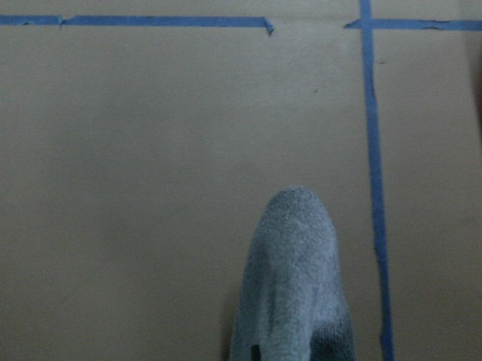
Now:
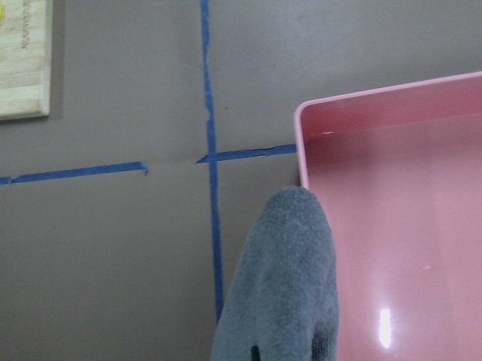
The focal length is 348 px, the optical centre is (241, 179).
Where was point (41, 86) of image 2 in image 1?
out of view
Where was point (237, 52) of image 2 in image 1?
out of view
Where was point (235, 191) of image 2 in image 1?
[397, 69]
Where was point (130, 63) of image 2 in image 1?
out of view
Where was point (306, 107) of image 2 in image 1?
out of view
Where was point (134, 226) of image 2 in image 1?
[247, 100]
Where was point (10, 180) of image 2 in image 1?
[60, 21]
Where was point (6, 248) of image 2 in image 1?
[38, 115]
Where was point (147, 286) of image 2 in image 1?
[262, 186]
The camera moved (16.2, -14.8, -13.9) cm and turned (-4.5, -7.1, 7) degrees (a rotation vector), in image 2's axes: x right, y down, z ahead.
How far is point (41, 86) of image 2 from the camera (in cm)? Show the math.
Same point in image 1: out of view, so can't triangulate
Estimated depth ≈ 44.4 cm
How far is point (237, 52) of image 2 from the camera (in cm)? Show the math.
Same point in image 1: out of view, so can't triangulate
Estimated depth ≈ 42.7 cm
